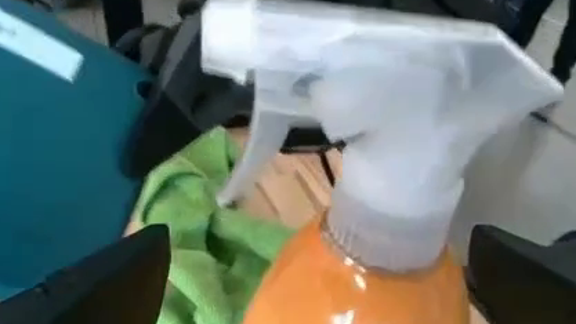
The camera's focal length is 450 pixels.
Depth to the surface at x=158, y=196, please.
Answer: Roughly 363mm.
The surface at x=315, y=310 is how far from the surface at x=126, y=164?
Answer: Best guess: 107mm.
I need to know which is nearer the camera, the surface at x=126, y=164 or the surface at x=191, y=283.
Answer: That's the surface at x=126, y=164.
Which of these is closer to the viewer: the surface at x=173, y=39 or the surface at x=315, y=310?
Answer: The closer one is the surface at x=315, y=310.
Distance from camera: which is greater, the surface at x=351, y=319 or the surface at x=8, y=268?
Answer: The surface at x=8, y=268 is more distant.
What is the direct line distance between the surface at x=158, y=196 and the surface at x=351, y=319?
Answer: Straight line: 266mm.
